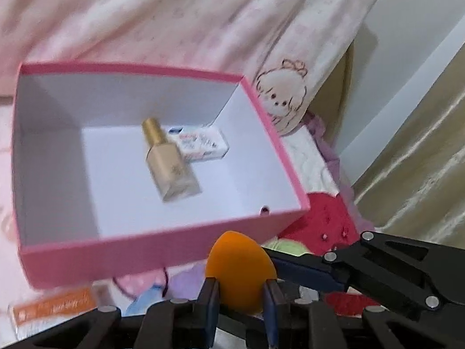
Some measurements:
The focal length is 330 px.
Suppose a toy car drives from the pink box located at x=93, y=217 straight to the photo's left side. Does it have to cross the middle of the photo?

no

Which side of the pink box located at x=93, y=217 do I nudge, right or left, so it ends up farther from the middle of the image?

right

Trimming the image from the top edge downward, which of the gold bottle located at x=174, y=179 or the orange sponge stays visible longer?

the orange sponge

